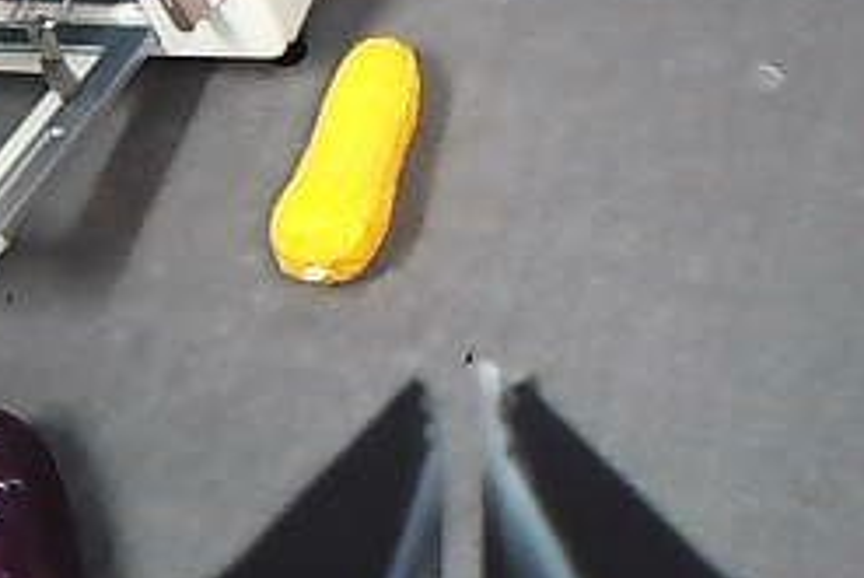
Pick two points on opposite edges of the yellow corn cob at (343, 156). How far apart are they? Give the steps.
Real span ≈ 4.1 cm
Edge pixels: (308, 141), (397, 180)
Span in the image = √((397 − 308)² + (180 − 141)²) = 97 px
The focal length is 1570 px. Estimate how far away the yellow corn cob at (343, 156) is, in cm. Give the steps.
Distance = focal length × real span / span in the image = 1570 × 4.1 / 97 = 66.4 cm
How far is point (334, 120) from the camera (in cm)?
66.6
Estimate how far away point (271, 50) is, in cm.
71.6
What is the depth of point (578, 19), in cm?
72.9
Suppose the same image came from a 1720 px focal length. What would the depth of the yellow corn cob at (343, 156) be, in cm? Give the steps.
Distance = focal length × real span / span in the image = 1720 × 4.1 / 97 = 72.7 cm
